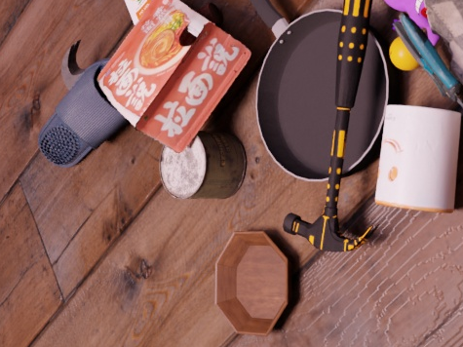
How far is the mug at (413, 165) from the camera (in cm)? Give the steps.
Edge pixels: (425, 106), (413, 210)
True size: about 11.0 cm
Apparent size = sqrt((425 - 413)^2 + (210 - 106)^2) = 105 px
Focal length: about 890 px
Distance from the camera = focal length * true size / apparent size = 890 * 11.0 / 105 = 93.2 cm
